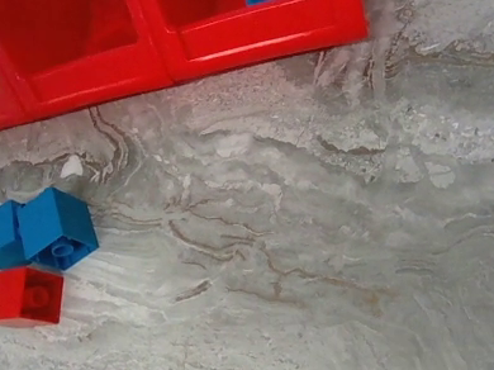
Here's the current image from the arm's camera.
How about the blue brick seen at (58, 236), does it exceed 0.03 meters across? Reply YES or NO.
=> YES
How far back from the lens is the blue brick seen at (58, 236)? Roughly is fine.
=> around 0.30 meters
